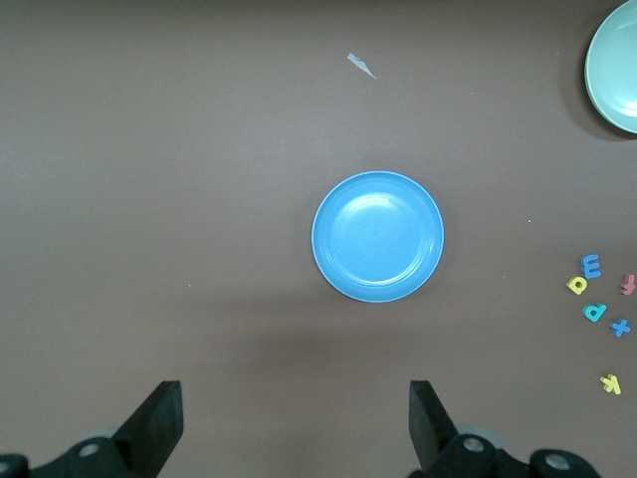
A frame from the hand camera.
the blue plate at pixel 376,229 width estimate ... 19.6 cm.
